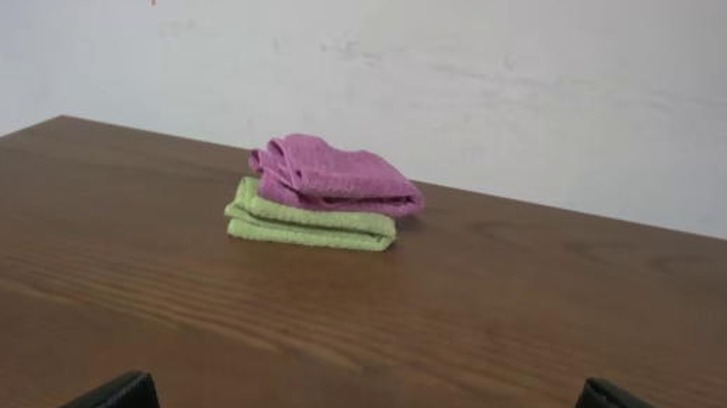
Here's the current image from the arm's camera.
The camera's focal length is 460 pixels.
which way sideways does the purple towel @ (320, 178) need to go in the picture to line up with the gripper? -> right
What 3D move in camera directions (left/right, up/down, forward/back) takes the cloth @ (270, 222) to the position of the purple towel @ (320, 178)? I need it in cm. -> 5.0 cm right; 3.9 cm up; 1.7 cm back
